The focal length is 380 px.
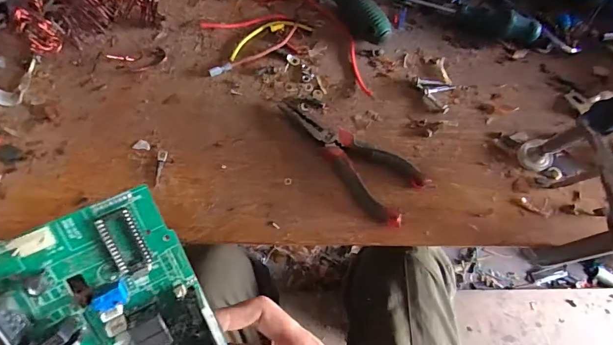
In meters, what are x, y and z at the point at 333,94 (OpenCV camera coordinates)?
(0.028, -0.079, 0.387)

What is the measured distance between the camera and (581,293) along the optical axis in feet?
3.325

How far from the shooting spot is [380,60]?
1.322 ft

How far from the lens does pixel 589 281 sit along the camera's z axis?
40.80 inches

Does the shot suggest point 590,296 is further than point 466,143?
Yes

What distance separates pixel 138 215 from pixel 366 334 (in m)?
0.343

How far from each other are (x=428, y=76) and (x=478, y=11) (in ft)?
0.310

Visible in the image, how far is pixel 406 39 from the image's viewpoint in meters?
0.415

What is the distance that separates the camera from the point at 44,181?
34.6 cm

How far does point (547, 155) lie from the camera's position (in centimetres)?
35.6

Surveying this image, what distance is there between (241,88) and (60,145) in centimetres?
17.8

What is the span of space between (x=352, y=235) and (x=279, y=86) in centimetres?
16.7

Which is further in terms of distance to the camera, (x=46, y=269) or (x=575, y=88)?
(x=575, y=88)

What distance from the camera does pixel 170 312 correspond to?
0.239m

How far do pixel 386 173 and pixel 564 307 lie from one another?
942 millimetres

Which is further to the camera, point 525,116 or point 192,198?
point 525,116

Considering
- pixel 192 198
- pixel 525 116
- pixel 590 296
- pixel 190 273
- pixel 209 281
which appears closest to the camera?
pixel 190 273

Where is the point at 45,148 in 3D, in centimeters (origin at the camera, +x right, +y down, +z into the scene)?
(-24.3, -2.3, 35.6)

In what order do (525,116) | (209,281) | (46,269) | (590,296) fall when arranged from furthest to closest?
(590,296), (209,281), (525,116), (46,269)

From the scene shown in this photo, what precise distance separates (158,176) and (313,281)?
710mm

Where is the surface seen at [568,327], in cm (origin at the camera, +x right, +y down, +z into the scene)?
(65.8, 38.8, 96.8)

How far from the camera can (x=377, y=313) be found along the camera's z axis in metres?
0.462

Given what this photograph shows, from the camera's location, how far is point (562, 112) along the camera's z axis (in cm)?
38.6
